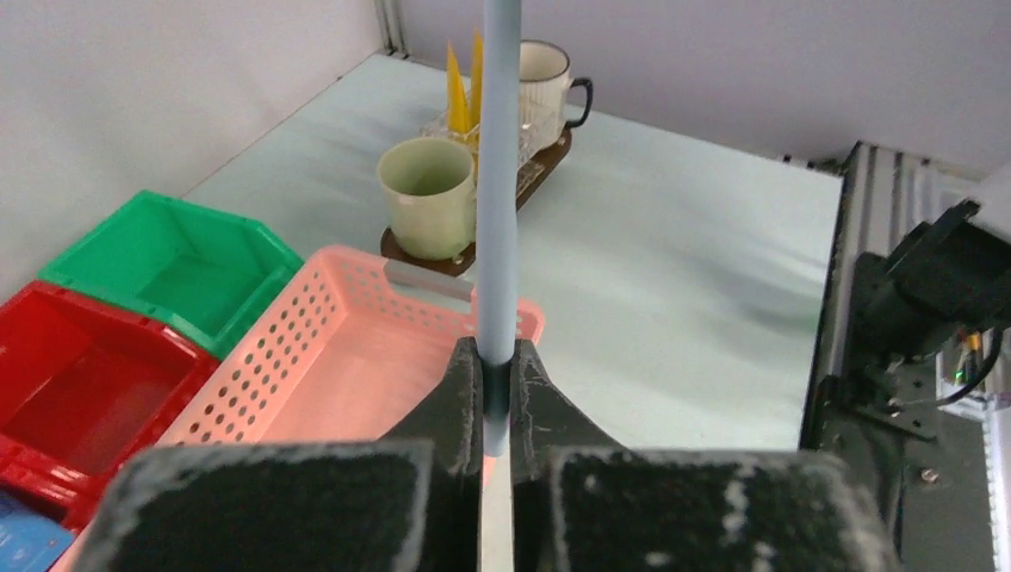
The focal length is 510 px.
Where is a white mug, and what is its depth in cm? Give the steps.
Position in the image: (545, 80)
Opposite edges: (556, 45), (556, 141)
Size in pixels = 141 - 45 = 96 px
Physical size ≈ 10.4 cm
Depth = focal length · physical size / size in pixels = 510 · 10.4 / 96 = 55.2 cm
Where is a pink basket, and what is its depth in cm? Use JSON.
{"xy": [339, 360], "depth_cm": 46.7}
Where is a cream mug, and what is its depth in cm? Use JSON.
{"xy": [426, 167], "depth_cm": 50.5}
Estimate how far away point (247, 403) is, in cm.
40.0
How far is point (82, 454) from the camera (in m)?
0.41
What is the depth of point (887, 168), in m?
0.63
